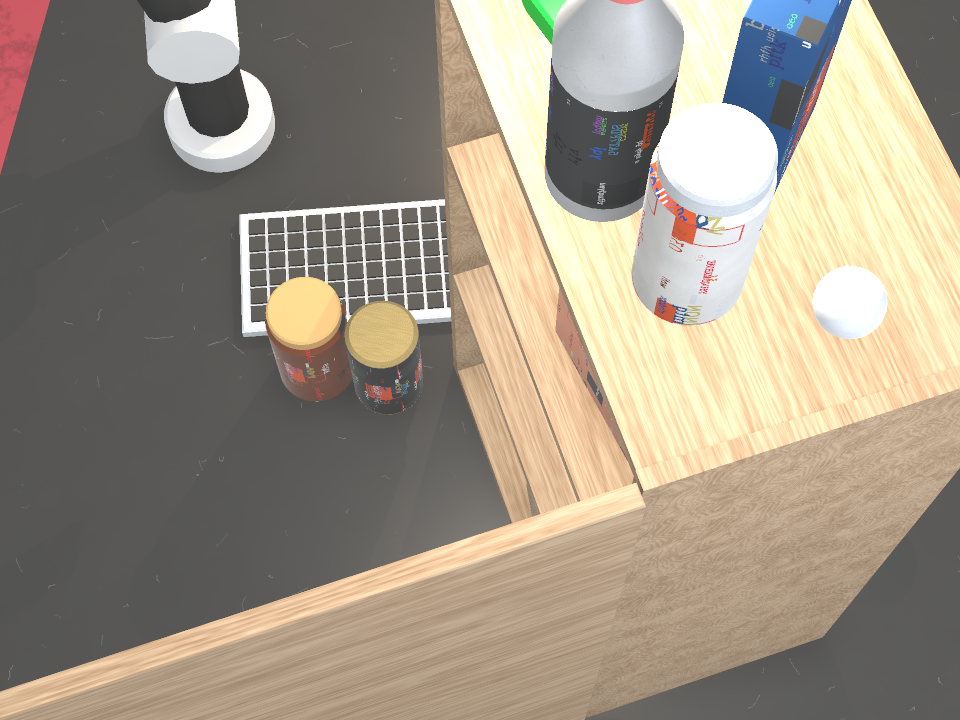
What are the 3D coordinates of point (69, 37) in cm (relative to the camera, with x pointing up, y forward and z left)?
(34.1, 170.9, 43.5)

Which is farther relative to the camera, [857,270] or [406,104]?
[406,104]

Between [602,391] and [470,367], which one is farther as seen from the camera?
[470,367]

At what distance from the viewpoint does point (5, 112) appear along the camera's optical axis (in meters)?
2.76

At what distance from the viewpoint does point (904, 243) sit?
89.6cm

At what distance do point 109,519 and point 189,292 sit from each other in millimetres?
240

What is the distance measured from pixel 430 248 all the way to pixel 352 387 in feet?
0.52

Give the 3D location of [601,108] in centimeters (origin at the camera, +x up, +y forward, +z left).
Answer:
(12.4, 79.5, -6.0)

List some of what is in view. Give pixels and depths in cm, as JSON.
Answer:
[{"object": "can", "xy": [384, 357], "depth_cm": 142.9}, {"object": "ball", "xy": [850, 302], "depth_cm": 84.1}]

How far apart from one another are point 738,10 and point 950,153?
0.76 meters

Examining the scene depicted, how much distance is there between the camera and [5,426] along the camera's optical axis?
1.54 m

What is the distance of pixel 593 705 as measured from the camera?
137.9 cm

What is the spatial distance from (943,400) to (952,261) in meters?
0.08

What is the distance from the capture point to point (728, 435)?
852mm

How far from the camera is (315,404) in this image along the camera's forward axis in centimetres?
154.3

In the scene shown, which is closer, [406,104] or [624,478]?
[624,478]

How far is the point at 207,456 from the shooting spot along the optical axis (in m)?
1.52

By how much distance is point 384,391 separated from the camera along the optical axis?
4.857ft
